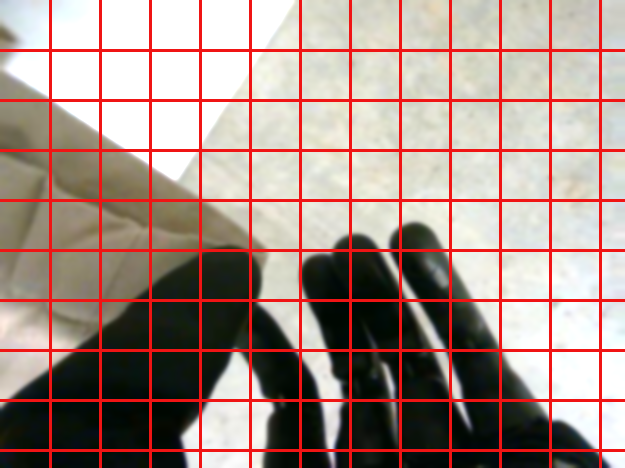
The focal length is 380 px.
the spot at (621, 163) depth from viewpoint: 44.3 cm
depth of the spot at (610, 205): 45.3 cm
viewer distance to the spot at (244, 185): 51.0 cm
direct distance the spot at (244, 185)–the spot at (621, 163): 45.5 cm
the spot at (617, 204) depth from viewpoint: 45.2 cm
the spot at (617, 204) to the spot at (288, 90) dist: 41.9 cm
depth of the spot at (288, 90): 47.8 cm
